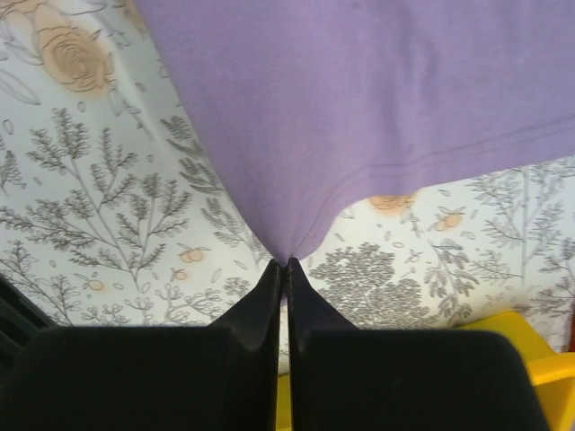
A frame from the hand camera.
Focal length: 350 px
| the spot at pixel 291,217 depth value | 209 mm |
| depth to the spot at pixel 175,151 | 181 mm |
| distance from camera to the spot at pixel 517,334 | 273 mm |
| deeper object, the spot at pixel 145,228 vs the spot at pixel 82,92 | the spot at pixel 145,228 |
| the spot at pixel 28,30 distance to camera | 144 mm |
| distance from the spot at pixel 82,92 to the spot at pixel 517,334 | 330 mm |
| estimated 3D distance, the spot at pixel 546,153 to the spot at pixel 145,228 | 240 mm |
| the spot at pixel 175,151 ↔ the spot at pixel 28,30 distance | 75 mm |
